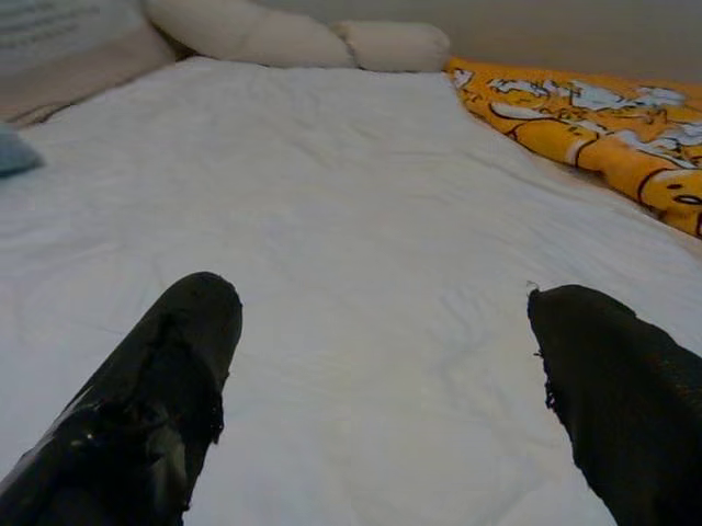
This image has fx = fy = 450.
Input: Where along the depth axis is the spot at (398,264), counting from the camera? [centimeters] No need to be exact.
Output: 45 cm
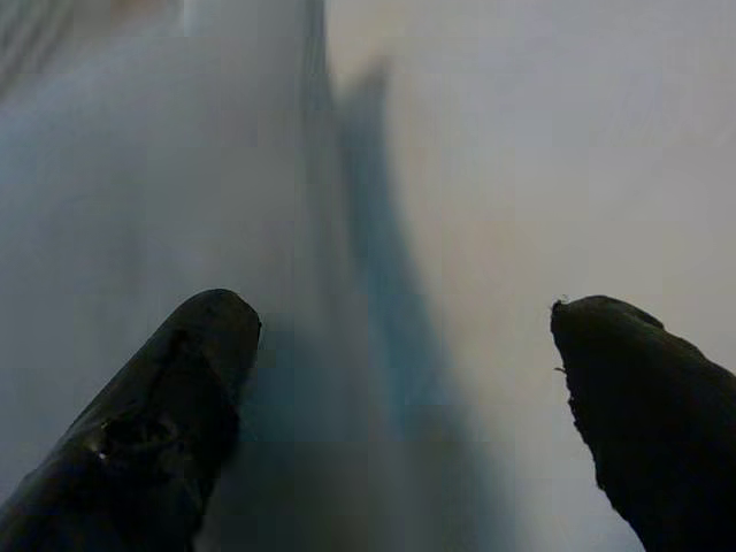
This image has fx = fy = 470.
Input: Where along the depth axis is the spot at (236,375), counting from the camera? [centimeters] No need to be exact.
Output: 8 cm
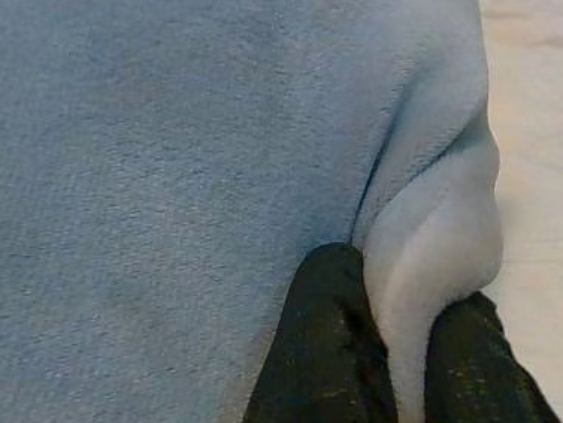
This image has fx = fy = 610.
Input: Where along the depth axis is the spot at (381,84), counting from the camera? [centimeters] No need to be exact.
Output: 10 cm
